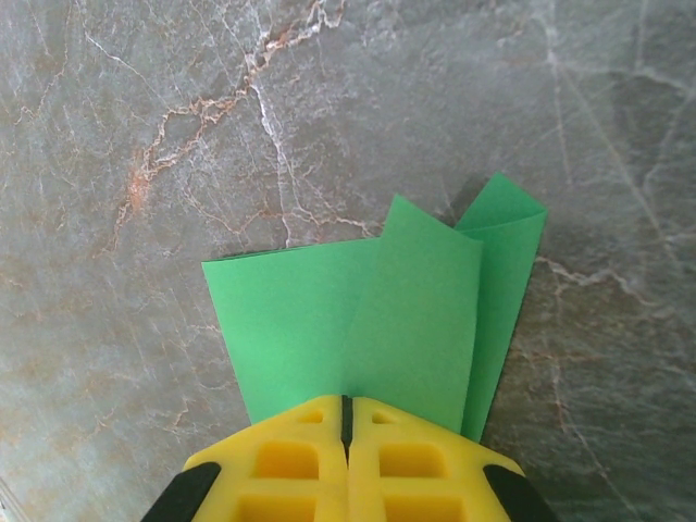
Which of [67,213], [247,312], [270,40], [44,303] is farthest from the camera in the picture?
[44,303]

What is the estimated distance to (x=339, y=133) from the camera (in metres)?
0.076

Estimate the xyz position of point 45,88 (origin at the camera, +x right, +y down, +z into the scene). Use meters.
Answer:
(-0.107, -0.059, 0.147)

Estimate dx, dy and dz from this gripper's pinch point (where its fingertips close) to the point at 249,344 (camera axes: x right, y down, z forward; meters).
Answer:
(-0.026, -0.014, 0.012)

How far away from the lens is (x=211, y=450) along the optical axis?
0.221 ft

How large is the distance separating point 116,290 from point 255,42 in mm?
113

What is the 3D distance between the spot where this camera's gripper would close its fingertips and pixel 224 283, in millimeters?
45

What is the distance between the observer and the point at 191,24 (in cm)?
9.2

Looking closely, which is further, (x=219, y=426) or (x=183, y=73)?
(x=219, y=426)

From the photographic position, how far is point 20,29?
14.6cm

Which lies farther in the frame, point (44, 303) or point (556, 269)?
point (44, 303)

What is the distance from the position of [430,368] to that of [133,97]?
105 millimetres

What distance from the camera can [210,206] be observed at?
0.349 feet

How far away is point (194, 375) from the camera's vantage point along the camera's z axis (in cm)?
13.7

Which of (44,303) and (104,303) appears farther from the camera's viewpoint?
(44,303)

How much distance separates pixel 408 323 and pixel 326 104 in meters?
0.041

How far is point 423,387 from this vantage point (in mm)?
75

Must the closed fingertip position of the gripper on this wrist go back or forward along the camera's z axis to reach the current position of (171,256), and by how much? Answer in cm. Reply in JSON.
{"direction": "forward", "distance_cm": 3.1}

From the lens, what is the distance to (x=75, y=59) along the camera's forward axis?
12.8cm

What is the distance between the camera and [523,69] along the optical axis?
0.056 metres

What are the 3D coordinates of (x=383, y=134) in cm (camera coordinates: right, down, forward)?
(0.5, -2.1, 7.1)

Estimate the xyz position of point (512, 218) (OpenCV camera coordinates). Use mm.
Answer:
(23, -6, 62)

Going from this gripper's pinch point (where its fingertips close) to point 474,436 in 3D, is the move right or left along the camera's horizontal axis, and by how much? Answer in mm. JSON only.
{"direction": "right", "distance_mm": 21}

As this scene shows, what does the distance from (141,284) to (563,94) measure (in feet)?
0.442

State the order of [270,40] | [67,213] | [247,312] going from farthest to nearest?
[67,213]
[247,312]
[270,40]

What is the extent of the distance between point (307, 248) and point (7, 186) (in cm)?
19.6

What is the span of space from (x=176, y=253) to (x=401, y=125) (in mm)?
82
